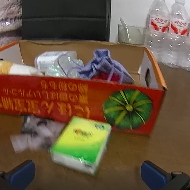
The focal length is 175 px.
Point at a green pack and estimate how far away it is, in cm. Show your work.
Location: (81, 145)
Edges: (59, 136), (104, 151)
Size in pixels = √((104 - 59)² + (151 - 136)²) = 47 px
Real size ≈ 5.2 cm
Depth = focal length · real size / size in pixels = 175 · 5.2 / 47 = 19.4 cm
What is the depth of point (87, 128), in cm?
20.2
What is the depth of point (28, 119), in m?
0.234
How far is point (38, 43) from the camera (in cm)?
39.8
